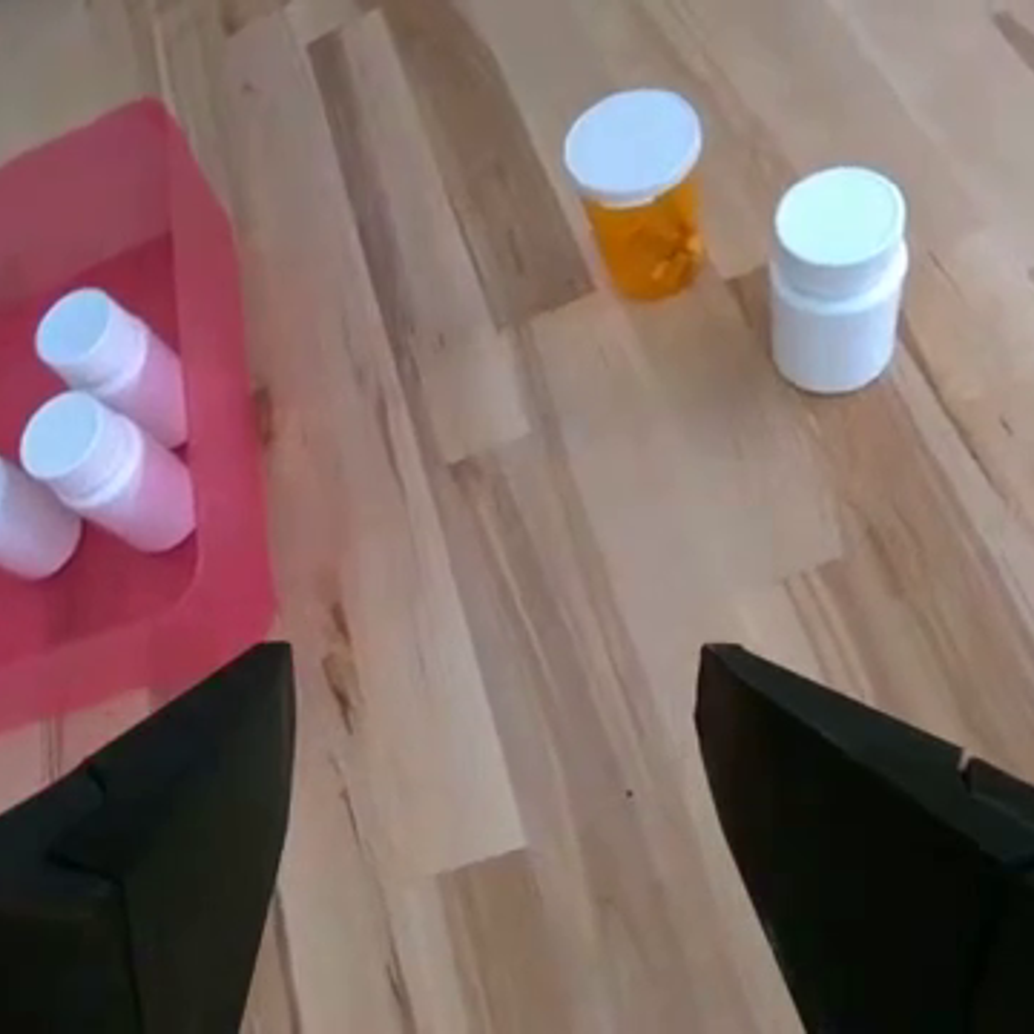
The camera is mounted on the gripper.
Operator: What gripper opening do I need for the white cap at (639, 139)? A rough figure will do.
Robot: ~4 cm
Operator: Work out which of the white cap at (639, 139) and the white bottle at (842, 254) is closer to the camera.
Robot: the white bottle
